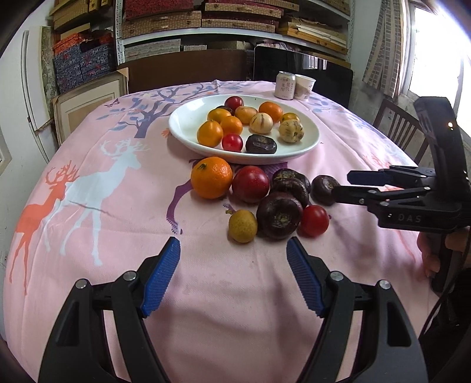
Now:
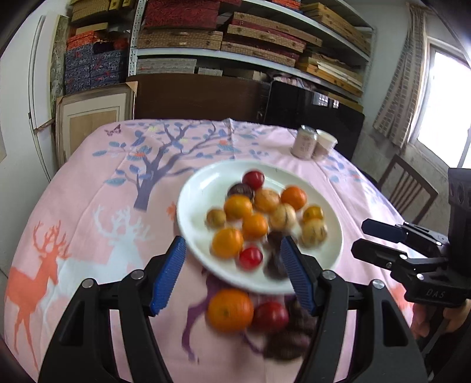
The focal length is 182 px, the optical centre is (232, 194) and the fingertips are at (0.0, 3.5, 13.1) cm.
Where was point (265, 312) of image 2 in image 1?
[243, 170]
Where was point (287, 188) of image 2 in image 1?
[263, 103]
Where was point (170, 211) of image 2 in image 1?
[164, 133]
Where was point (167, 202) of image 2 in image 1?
[162, 129]
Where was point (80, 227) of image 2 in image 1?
[88, 157]
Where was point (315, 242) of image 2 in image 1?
[291, 135]
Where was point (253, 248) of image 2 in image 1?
[233, 135]
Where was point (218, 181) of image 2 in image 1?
[204, 108]
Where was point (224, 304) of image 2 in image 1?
[202, 162]
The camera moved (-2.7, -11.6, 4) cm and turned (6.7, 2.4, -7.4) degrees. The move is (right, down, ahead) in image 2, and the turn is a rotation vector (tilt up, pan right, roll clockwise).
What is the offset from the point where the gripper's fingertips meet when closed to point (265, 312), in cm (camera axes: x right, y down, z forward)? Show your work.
In image 1: (243, 170)
Lens distortion: too large to triangulate
Depth ≈ 14.7 cm
Right of the camera ≈ 3.2 cm
Down from the camera ≈ 11.5 cm
Offset = (right, down, depth) - fingertips = (3.2, 11.5, 14.7) - (0.0, 3.5, 13.1) = (3.2, 8.0, 1.6) cm
Between the fingers? no
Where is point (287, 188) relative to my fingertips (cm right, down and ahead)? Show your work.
In image 1: (263, 103)
Lens distortion: too large to triangulate
Depth ≈ 29.1 cm
Right of the camera ≈ 9.1 cm
Down from the camera ≈ -0.9 cm
Offset = (right, down, depth) - fingertips = (9.1, -0.9, 29.1) - (0.0, 3.5, 13.1) = (9.1, -4.4, 16.0) cm
Between the fingers? no
